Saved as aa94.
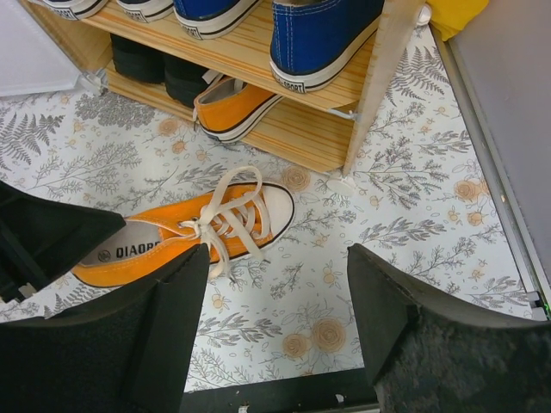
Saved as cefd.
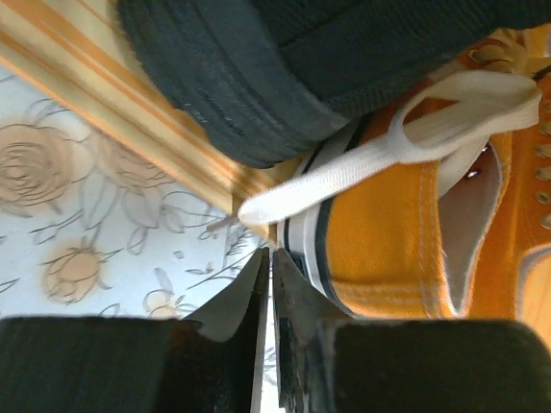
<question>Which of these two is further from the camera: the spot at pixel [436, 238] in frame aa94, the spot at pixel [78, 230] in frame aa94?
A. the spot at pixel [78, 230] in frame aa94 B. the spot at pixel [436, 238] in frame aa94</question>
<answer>B. the spot at pixel [436, 238] in frame aa94</answer>
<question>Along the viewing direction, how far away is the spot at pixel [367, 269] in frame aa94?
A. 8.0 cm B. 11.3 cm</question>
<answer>B. 11.3 cm</answer>
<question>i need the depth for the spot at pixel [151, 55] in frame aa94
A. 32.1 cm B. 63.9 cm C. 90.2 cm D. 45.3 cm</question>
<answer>D. 45.3 cm</answer>
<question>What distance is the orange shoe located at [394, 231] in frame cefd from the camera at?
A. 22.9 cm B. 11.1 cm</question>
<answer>B. 11.1 cm</answer>
